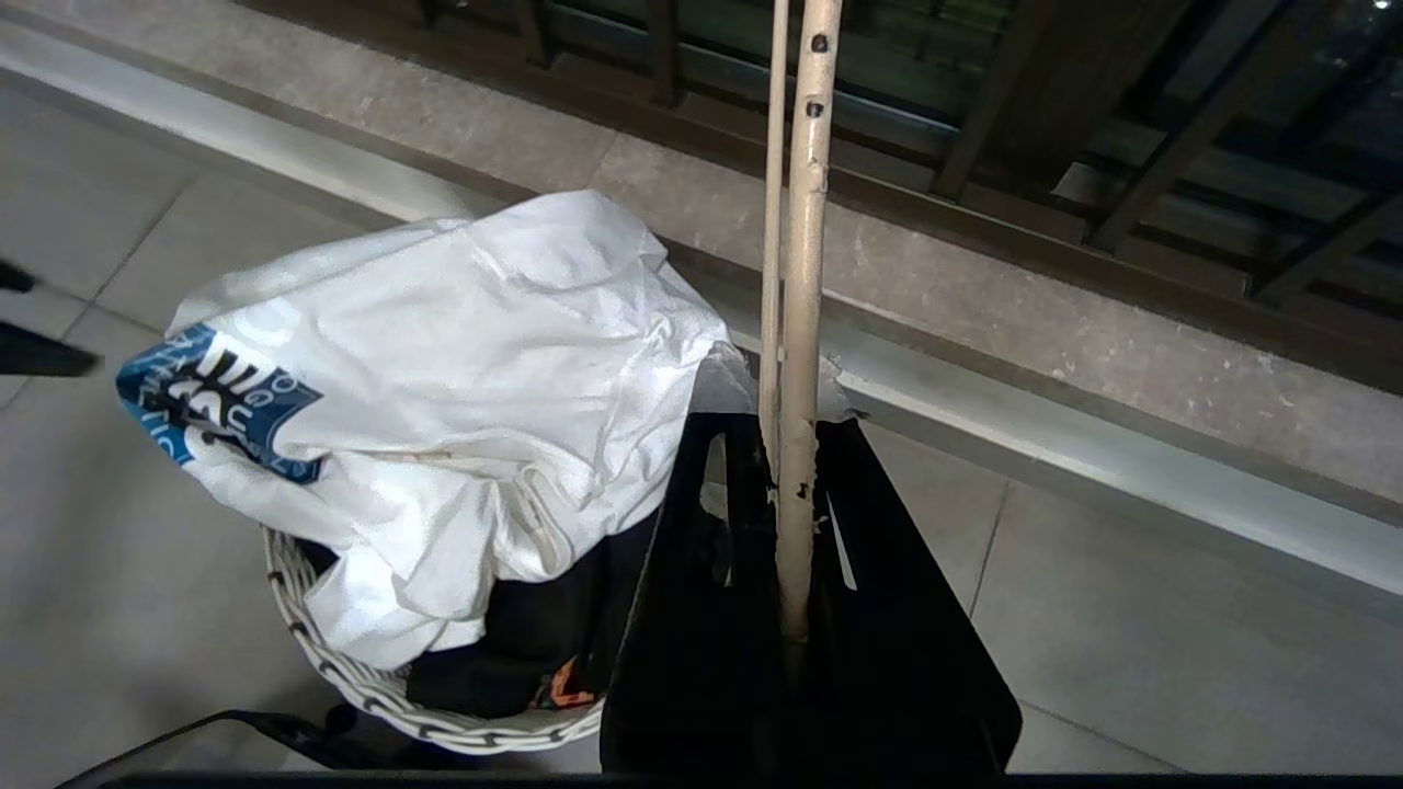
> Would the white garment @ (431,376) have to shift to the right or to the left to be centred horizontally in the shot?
right
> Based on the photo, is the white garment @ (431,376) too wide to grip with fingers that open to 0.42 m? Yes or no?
no
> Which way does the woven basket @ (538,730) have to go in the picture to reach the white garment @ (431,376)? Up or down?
up
